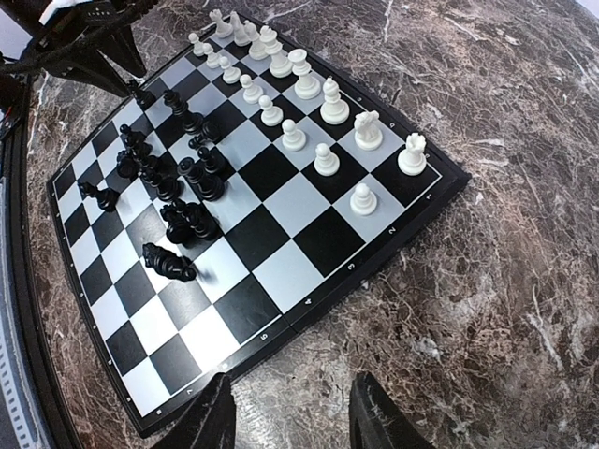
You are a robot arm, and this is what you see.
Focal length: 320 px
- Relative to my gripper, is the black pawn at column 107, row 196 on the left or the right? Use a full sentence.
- Aligning the TCP with the black pawn at column 107, row 196 requires a shift to the left.
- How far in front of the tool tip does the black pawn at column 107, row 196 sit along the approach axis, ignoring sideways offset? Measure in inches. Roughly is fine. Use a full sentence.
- The forward offset of the black pawn at column 107, row 196 from the gripper's fingertips along the gripper's axis is 6 in.
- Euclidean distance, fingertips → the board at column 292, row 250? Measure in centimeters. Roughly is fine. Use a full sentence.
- From the fingertips, the distance to the board at column 292, row 250 comes to 10 cm.
